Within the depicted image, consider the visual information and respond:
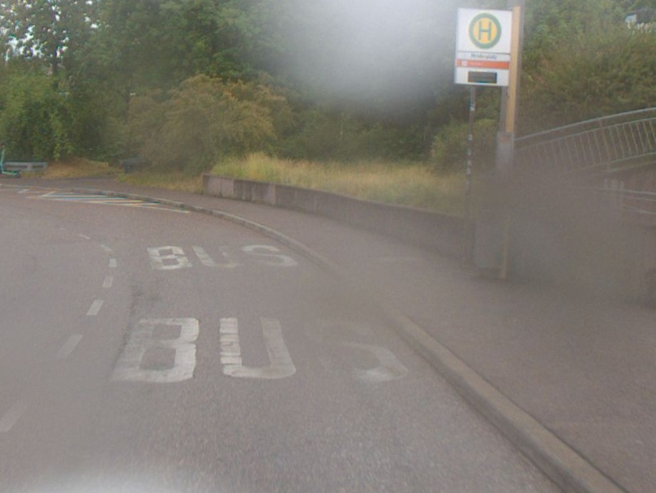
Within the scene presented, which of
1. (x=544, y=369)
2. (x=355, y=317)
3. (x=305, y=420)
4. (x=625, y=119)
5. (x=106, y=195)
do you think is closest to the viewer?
(x=305, y=420)

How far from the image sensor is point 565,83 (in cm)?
2057

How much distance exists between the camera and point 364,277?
55.3 feet

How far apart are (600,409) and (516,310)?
17.4 feet

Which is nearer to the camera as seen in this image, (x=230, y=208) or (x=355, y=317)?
(x=355, y=317)

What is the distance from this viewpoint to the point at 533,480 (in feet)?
22.5

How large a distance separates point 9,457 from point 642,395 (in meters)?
4.07

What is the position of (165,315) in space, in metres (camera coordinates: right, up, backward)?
(-1.71, -0.70, -13.85)

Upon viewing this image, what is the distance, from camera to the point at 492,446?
753cm

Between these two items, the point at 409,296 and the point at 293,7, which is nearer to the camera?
the point at 409,296

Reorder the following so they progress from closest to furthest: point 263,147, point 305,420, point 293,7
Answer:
1. point 305,420
2. point 263,147
3. point 293,7

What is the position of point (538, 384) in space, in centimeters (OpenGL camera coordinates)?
(140, -87, -888)

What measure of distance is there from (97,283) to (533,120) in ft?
25.8

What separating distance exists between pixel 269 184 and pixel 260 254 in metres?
12.6

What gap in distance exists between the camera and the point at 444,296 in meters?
14.7

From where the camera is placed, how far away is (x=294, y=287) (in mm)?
16719

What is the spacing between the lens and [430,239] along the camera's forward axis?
2161cm

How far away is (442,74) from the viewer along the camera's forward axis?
173 feet

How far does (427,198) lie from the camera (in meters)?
22.8

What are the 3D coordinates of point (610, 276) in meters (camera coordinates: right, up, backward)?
(3.27, -0.32, -15.45)

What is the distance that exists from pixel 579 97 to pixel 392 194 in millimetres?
5356

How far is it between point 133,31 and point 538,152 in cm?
2772

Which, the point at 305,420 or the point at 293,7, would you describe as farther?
the point at 293,7
